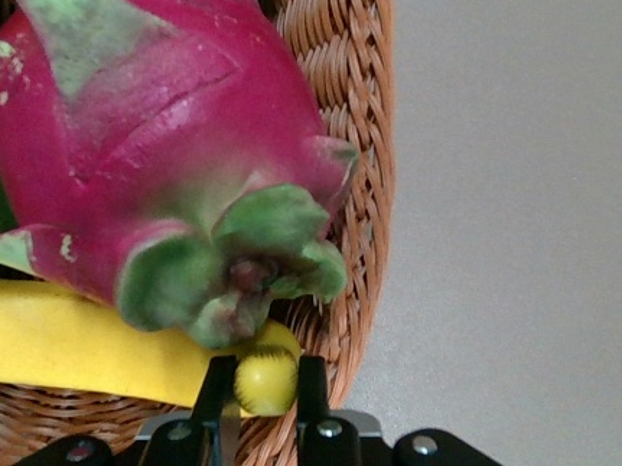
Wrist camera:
Q1. Do you think the spot at [354, 371] or the dragon fruit @ [143, 130] is closer to the camera?
A: the dragon fruit @ [143, 130]
B: the spot at [354, 371]
A1. A

Q2. If you measured from the camera, would the spot at [354, 310] or the spot at [315, 205] be closer?
A: the spot at [354, 310]
B: the spot at [315, 205]
A2. B

Q3. Please report the distance between the lens and the yellow banana @ [15, 339].
A: 2 cm
B: 4 cm
C: 18 cm
D: 9 cm
A3. C

Q4. In terms of distance from the camera, does the spot at [68, 234] exceed the spot at [165, 370]?
A: No
B: Yes
A4. A

Q5. What's the depth to the spot at [16, 338]?
A: 18 cm
B: 9 cm
A5. A

Q6. Tell me the distance from the viewpoint to the spot at [354, 35].
A: 31 cm
B: 10 cm
C: 18 cm
D: 5 cm
A6. C

Q7. Find the distance between the dragon fruit @ [143, 130] and the spot at [315, 205].
A: 9 cm
B: 4 cm
A7. B

Q8. How far is it from the spot at [354, 310] over to the yellow banana @ [15, 339]?
A: 19 cm
B: 11 cm
A8. B

